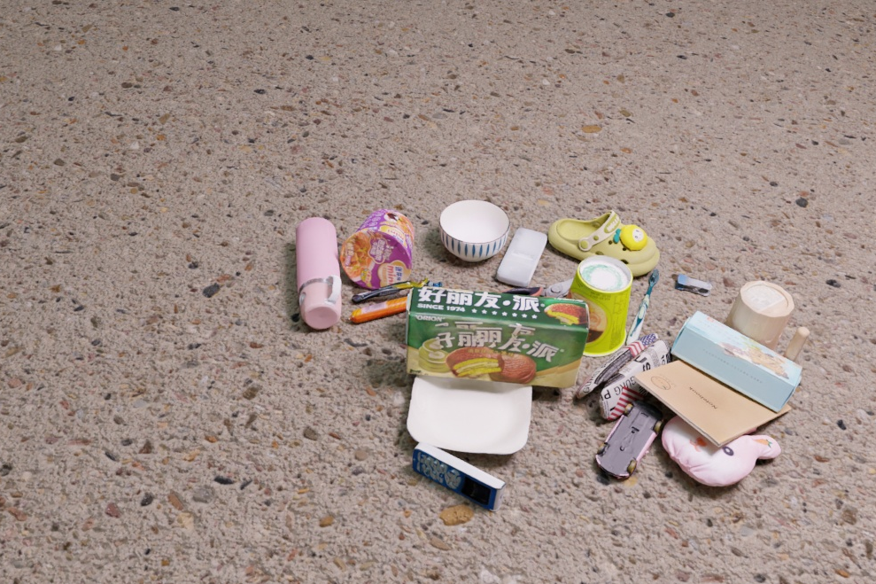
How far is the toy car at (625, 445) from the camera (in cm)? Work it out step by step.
Edge pixels: (651, 404), (607, 474)
Actual size across the line of sight ≈ 11.1 cm
Size in the image = √((651 - 607)² + (474 - 404)²) = 83 px
Focal length ≈ 810 px
Depth = focal length · actual size / size in the image = 810 · 11.1 / 83 = 108.3 cm
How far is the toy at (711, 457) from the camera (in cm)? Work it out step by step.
Edge pixels: (662, 431), (779, 455)
Actual size across the line of sight ≈ 16.0 cm
Size in the image = √((779 - 662)² + (455 - 431)²) = 119 px
Depth = focal length · actual size / size in the image = 810 · 16.0 / 119 = 108.9 cm
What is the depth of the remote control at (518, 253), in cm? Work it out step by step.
Edge pixels: (532, 229), (510, 285)
Actual size across the line of sight ≈ 9.9 cm
Size in the image = √((532 - 510)² + (285 - 229)²) = 60 px
Depth = focal length · actual size / size in the image = 810 · 9.9 / 60 = 133.7 cm
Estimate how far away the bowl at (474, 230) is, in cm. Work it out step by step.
Edge pixels: (439, 230), (508, 230)
Actual size across the line of sight ≈ 11.4 cm
Size in the image = 508 - 439 = 69 px
Depth = focal length · actual size / size in the image = 810 · 11.4 / 69 = 133.8 cm
